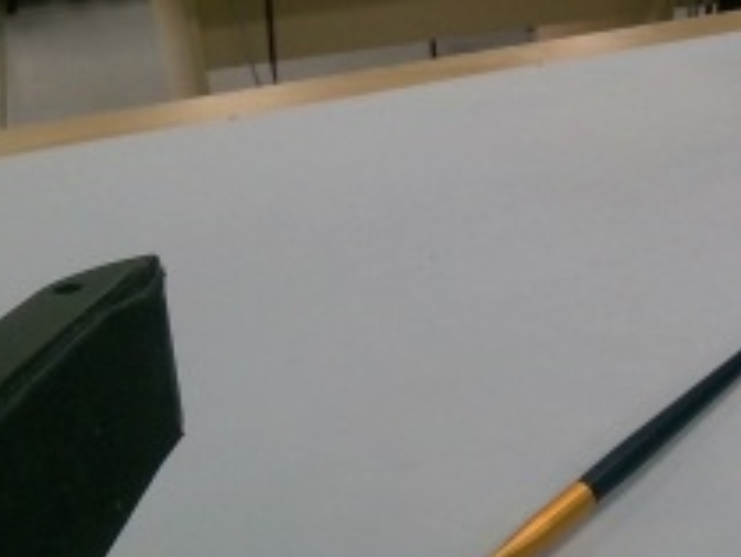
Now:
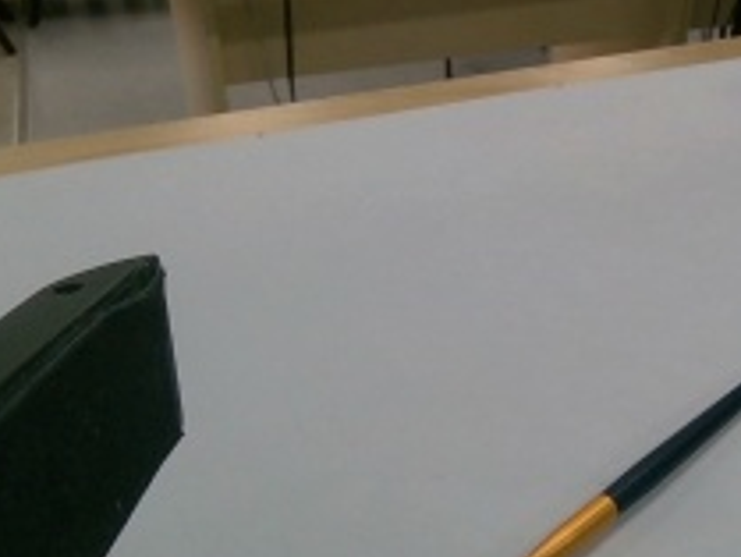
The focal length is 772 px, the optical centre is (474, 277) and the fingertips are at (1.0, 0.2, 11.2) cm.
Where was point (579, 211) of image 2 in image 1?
[561, 190]
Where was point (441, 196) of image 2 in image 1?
[420, 177]
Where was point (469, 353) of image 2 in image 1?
[447, 339]
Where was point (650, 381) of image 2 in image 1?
[630, 363]
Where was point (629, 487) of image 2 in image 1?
[606, 474]
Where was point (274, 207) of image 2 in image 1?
[249, 191]
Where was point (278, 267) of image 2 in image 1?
[254, 253]
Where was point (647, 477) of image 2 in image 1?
[625, 463]
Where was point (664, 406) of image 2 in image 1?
[644, 389]
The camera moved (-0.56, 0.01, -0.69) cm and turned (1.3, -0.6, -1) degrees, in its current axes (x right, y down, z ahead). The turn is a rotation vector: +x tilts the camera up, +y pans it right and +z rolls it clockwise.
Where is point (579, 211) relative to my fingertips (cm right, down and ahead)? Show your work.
In image 1: (561, 190)
Lens distortion: small
Without the rotation = (561, 190) rotated by (-1.3, 0.6, 1) degrees = (570, 209)
Shift in x = 570 − 579 = -9 px, too small to triangulate
Depth by eye ≈ 36.3 cm
Right of the camera = (x − centre x) × depth ÷ focal length = (579 − 474) × 36.3 ÷ 772 = 4.9 cm
Down from the camera = (y − centre y) × depth ÷ focal length = (211 − 277) × 36.3 ÷ 772 = -3.1 cm
From the fingertips = (right, down, depth) − fingertips = (4.9, -3.1, 36.3) − (1.0, 0.2, 11.2) = (3.9, -3.3, 25.1) cm
Between the fingers? no
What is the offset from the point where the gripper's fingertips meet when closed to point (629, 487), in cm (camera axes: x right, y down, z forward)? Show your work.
In image 1: (606, 474)
Lens distortion: small
Without the rotation = (606, 474) rotated by (-1.3, 0.6, 1) degrees = (612, 496)
Shift in x = 612 − 629 = -17 px
Pixels from centre = 612 − 474 = 138 px
Depth = (focal length × move right − pixels from centre × move ahead) ÷ shift = (772 × (-0.56) − 138 × (-0.69)) ÷ (-17) = (-432.32 − (-95.22)) ÷ (-17) = -337.1 ÷ (-17) = 19.8 cm
Right of the camera = (x − centre x) × depth ÷ focal length = (629 − 474) × 19.8 ÷ 772 = 4.0 cm
Down from the camera = (y − centre y) × depth ÷ focal length = (487 − 277) × 19.8 ÷ 772 = 5.4 cm
From the fingertips = (right, down, depth) − fingertips = (4.0, 5.4, 19.8) − (1.0, 0.2, 11.2) = (3.0, 5.2, 8.6) cm
Between the fingers? no
